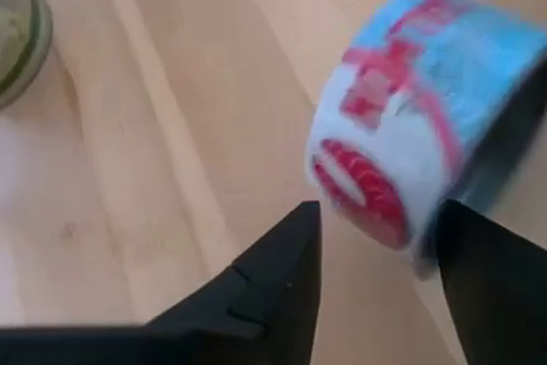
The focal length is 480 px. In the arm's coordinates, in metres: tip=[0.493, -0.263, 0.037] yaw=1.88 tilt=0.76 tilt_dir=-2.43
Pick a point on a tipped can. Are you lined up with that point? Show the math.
Tipped can: pixel (433, 109)
Where the gripper would land if it went straight down: (387, 227)
Offset right in the image ≈ 0.015 m
Offset up in the image ≈ 0.018 m
Image right, in the arm's axes = (cos(yaw), sin(yaw)) = (cos(1.88), sin(1.88)) = (-0.304, 0.953)
Image up, in the arm's axes = (-sin(yaw), cos(yaw)) = (-0.953, -0.304)
Move = offset right · image right + offset up · image up = 0.015 · (-0.304, 0.953) + 0.018 · (-0.953, -0.304) = (-0.022, 0.009) m
Target = tip + move = (0.493, -0.263) + (-0.022, 0.009) = (0.471, -0.254) m
Length of the move = √((-0.022)² + 0.009²) = 0.024 m
Lined up (within 0.02 m)? 0.024 ≥ 0.02, so no
